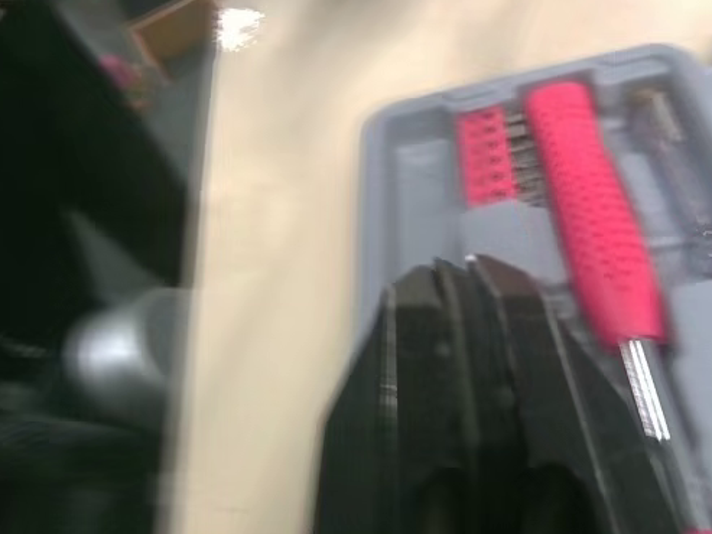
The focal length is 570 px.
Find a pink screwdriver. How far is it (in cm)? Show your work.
Location: (610, 263)
Edge pixels: (598, 335), (662, 316)
Apparent size = √((662 − 598)² + (335 − 316)²) = 67 px
Physical size ≈ 1.6 cm
Distance from the camera = focal length × physical size ÷ apparent size = 570 × 1.6 ÷ 67 = 13.6 cm
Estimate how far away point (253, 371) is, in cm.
16.8
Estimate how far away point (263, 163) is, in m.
0.224
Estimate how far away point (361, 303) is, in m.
0.166
